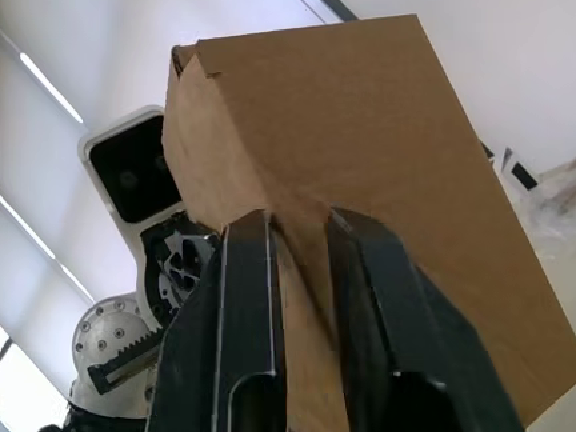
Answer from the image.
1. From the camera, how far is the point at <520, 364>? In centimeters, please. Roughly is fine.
12 centimeters.
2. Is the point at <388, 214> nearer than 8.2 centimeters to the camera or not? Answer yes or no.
No.
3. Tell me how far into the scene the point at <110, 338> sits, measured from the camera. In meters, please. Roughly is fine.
0.27 meters.
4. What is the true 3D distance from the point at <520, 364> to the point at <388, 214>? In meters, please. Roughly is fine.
0.04 meters.
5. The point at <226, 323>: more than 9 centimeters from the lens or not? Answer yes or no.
No.
